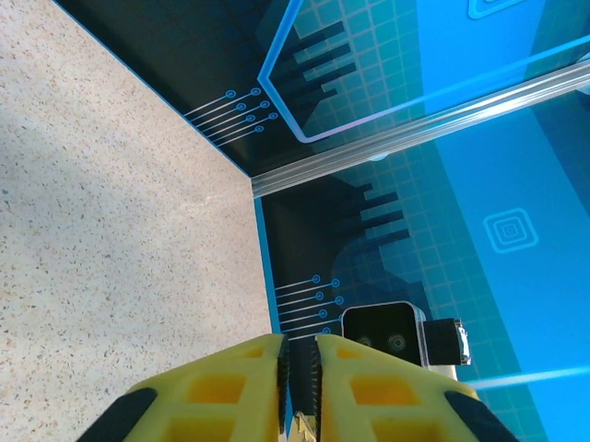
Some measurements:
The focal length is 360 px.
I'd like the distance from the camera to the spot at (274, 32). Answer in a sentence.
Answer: From where the picture was taken, the spot at (274, 32) is about 52.1 centimeters away.
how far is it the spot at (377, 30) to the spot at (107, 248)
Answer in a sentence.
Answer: The distance of the spot at (377, 30) from the spot at (107, 248) is about 48.8 centimeters.
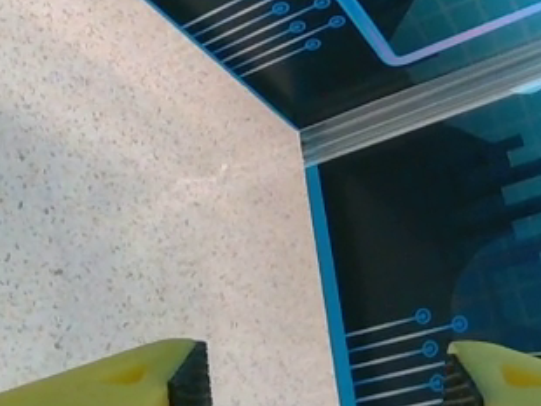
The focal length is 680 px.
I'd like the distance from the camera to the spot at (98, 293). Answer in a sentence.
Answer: From where the picture was taken, the spot at (98, 293) is about 45.5 centimeters away.
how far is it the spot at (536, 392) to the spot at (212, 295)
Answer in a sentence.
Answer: The distance of the spot at (536, 392) from the spot at (212, 295) is about 50.8 centimeters.
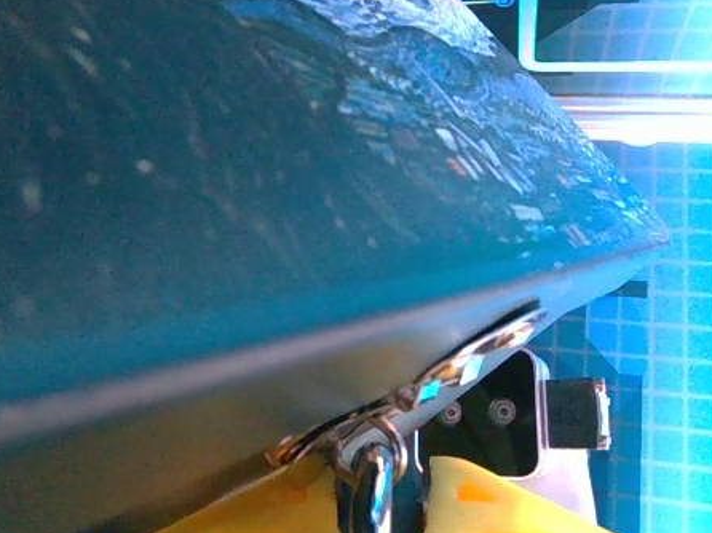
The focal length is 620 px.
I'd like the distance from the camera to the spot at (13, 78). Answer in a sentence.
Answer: From where the picture was taken, the spot at (13, 78) is about 4.7 centimeters away.
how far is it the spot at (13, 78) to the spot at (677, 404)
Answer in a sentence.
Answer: The distance of the spot at (13, 78) from the spot at (677, 404) is about 73.1 centimeters.
